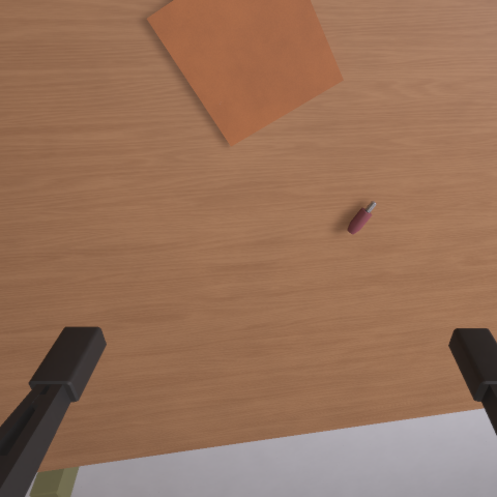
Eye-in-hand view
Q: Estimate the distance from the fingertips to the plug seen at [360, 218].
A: 24.2 centimetres.
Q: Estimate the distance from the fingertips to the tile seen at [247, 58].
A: 21.7 centimetres.
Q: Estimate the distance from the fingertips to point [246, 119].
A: 21.2 centimetres.
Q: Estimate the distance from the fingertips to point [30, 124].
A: 26.2 centimetres.
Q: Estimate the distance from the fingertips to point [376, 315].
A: 33.4 centimetres.
